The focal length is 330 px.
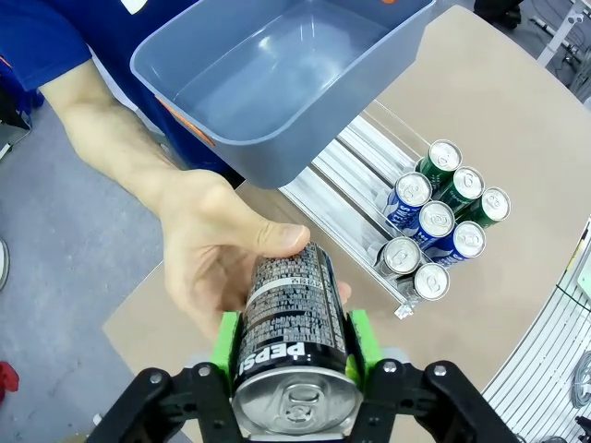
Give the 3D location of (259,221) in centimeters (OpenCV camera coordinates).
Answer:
(-2.1, -0.2, 18.5)

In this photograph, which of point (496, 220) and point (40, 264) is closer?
point (496, 220)

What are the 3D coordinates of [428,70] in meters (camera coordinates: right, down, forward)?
(0.291, -0.343, 0.648)

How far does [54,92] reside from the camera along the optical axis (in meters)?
0.315

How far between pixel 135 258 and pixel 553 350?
5.634ft

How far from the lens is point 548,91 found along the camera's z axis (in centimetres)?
62.3

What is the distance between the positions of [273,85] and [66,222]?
1.801 meters

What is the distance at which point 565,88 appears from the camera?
62.5cm

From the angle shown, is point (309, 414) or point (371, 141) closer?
point (309, 414)

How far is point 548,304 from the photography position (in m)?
0.633

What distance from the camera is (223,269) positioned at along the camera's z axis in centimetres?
20.6

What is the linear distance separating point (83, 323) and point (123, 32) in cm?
161.3

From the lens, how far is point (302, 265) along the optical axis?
0.525 ft

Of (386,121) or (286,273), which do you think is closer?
(286,273)

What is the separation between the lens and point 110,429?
0.070 metres

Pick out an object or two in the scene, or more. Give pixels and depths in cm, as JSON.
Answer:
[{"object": "black Pepsi can", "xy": [289, 300], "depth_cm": 13.1}, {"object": "bin", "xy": [276, 75], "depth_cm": 36.6}]

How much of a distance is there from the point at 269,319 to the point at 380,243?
0.466m

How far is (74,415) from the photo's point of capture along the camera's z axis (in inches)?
52.14
